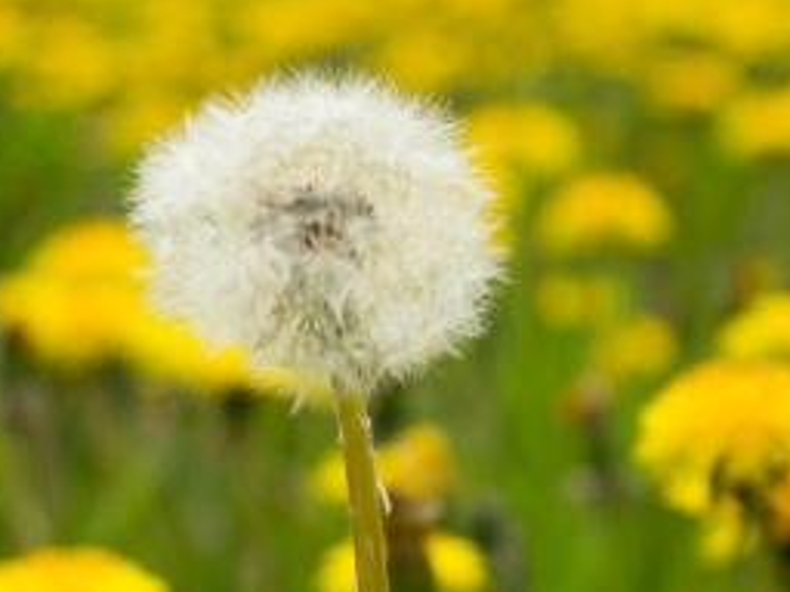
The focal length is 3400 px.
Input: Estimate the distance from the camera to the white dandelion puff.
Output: About 0.383 m.
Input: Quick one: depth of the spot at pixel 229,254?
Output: About 0.385 m.
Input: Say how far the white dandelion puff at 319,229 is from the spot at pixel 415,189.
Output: About 0.013 m.
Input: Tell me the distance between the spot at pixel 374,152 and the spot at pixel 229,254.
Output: About 0.021 m.
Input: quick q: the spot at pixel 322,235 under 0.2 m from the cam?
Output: No.
